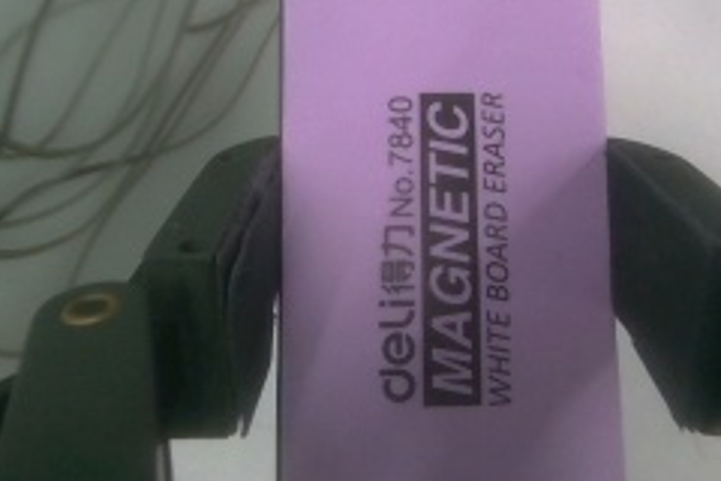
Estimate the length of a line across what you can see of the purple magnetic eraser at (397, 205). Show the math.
Actual size ≈ 4.2 cm
Opposite edges: (286, 205), (605, 205)
Apparent size = 605 - 286 = 319 px
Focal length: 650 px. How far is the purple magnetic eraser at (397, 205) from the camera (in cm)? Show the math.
Distance from the camera = focal length * actual size / apparent size = 650 * 4.2 / 319 = 8.6 cm
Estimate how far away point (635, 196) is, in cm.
8.2
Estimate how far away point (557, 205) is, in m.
0.09
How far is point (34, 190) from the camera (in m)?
0.12
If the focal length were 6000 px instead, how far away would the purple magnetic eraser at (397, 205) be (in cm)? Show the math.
Distance from the camera = focal length * actual size / apparent size = 6000 * 4.2 / 319 = 79.0 cm
